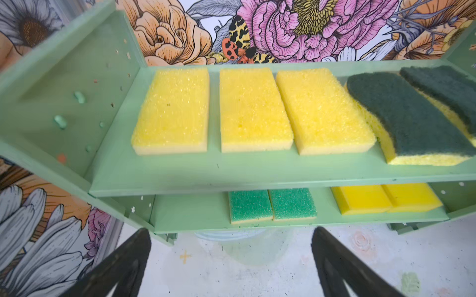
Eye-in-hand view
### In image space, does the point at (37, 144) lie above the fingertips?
Yes.

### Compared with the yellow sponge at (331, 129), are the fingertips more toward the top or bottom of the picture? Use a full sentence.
The fingertips are closer to the bottom edge than the yellow sponge at (331, 129).

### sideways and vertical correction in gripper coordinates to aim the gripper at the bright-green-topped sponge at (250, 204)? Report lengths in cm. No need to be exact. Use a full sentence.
Aligning the claw with the bright-green-topped sponge at (250, 204) in the tool frame takes 3 cm to the right and 11 cm down.

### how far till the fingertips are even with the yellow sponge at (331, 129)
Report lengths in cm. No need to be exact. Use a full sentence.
Looking down the gripper's axis, the fingertips are behind the yellow sponge at (331, 129) by 9 cm.

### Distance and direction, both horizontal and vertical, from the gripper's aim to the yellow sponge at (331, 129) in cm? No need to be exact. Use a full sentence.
For a straight-on approach to the yellow sponge at (331, 129), shift the end effector 10 cm to the right and 3 cm up.

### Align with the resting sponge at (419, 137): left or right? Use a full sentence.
With the gripper as reference, the resting sponge at (419, 137) sits to the right.

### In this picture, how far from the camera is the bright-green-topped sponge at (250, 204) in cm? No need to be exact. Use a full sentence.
The camera is separated from the bright-green-topped sponge at (250, 204) by 27 cm.

